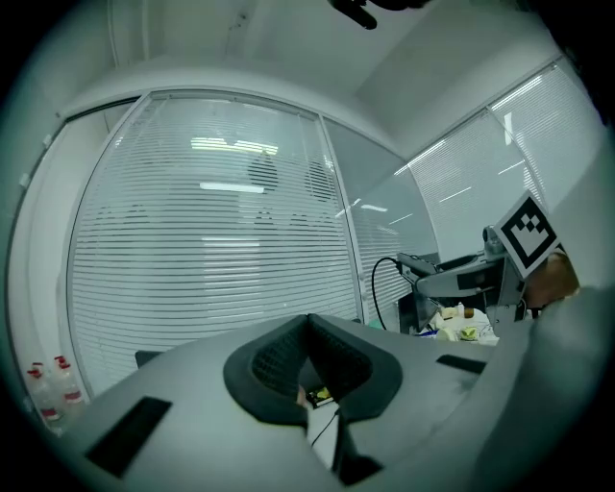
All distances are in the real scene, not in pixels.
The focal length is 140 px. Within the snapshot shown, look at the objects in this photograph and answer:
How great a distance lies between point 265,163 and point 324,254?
52.3cm

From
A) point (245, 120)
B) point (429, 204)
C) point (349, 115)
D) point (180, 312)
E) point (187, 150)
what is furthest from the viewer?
point (429, 204)

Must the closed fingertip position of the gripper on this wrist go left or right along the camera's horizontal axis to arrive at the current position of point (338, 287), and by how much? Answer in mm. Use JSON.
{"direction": "right", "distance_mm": 140}

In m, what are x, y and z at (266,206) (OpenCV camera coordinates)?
(-0.169, -0.163, 0.596)

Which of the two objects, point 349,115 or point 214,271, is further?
point 349,115

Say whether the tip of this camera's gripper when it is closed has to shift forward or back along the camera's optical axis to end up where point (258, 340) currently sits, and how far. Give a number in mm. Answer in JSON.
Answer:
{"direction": "back", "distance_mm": 41}

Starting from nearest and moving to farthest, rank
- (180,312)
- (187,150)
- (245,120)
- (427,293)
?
(427,293)
(180,312)
(187,150)
(245,120)

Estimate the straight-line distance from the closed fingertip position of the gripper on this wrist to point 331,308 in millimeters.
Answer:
546

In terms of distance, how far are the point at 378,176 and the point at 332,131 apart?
1.664ft

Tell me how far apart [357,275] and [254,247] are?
0.481 meters

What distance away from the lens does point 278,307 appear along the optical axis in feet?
1.670

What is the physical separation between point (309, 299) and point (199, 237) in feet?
1.579

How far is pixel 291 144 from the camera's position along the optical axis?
29.91 inches

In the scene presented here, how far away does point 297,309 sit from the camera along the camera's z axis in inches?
21.12

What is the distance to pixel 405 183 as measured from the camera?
127.7cm

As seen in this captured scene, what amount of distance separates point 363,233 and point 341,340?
30.69 inches

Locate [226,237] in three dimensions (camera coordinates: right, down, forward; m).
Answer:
(-0.293, -0.024, 0.495)

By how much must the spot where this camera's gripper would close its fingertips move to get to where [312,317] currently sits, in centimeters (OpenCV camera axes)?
(-0.3, 0.1, -1.0)

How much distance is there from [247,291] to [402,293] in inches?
35.09

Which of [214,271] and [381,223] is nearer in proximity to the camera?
[214,271]

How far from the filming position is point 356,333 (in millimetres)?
74

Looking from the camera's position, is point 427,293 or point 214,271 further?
point 214,271

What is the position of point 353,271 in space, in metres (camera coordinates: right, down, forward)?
(0.228, 0.133, 0.684)

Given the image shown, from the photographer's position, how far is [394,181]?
45.67 inches

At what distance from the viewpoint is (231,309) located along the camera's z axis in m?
0.439

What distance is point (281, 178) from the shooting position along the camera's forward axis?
663 millimetres

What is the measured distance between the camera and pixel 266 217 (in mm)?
583
